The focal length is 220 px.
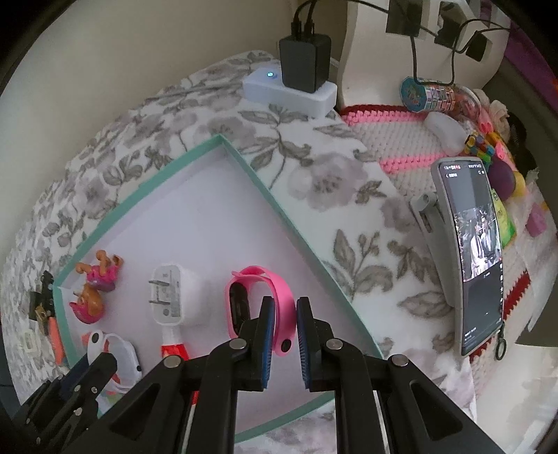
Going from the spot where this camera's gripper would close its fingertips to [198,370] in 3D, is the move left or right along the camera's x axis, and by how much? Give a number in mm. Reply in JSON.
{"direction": "left", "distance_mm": 33}

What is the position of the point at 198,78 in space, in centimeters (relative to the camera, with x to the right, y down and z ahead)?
(-14.8, -29.5, 27.0)

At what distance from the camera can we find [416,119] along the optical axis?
0.222 metres

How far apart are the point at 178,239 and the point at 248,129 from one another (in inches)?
5.52

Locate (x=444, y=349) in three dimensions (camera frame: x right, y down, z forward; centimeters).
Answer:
(14.1, 9.0, 13.2)

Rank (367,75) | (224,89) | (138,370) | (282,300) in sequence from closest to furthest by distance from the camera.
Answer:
(282,300) < (138,370) < (367,75) < (224,89)

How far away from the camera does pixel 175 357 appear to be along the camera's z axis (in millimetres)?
65

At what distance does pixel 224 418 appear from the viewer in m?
0.042

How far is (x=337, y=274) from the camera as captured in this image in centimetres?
16.0

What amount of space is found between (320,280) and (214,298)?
0.275 feet

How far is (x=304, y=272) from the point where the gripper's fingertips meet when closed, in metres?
0.039

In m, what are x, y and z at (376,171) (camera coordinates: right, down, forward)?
(0.090, -0.072, 0.186)

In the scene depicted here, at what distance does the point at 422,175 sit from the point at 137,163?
343mm

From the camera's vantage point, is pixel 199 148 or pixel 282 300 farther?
pixel 199 148

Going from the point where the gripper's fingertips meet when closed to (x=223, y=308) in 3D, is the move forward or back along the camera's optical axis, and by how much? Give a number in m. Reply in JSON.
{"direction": "forward", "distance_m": 0.028}

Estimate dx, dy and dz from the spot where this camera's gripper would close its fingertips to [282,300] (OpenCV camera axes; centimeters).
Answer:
(-0.1, -0.6, -1.2)

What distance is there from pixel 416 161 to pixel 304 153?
13.7 centimetres

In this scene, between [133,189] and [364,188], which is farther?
[133,189]

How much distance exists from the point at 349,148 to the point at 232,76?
23.6 cm

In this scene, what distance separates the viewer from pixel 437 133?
208 millimetres

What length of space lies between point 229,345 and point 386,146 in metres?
0.246

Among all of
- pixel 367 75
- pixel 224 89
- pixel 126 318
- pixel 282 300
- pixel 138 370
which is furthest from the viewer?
pixel 224 89

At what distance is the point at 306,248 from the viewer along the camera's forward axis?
0.145m

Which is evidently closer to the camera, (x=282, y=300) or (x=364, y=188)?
(x=282, y=300)

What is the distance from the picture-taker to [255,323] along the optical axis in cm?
9.5

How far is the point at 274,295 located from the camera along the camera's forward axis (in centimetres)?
11.7

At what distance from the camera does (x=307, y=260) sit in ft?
0.525
